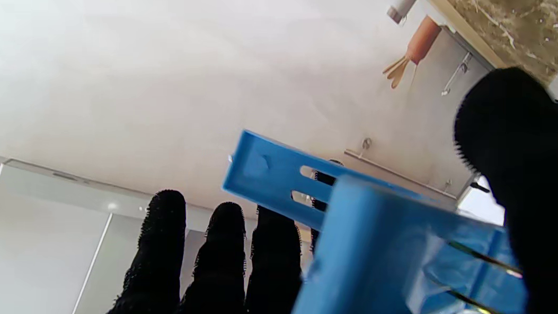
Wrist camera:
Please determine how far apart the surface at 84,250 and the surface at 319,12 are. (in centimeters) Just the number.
68
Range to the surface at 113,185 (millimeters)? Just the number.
571
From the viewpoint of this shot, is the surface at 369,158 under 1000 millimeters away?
yes
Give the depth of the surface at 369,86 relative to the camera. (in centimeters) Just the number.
70
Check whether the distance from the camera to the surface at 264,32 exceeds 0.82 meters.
no
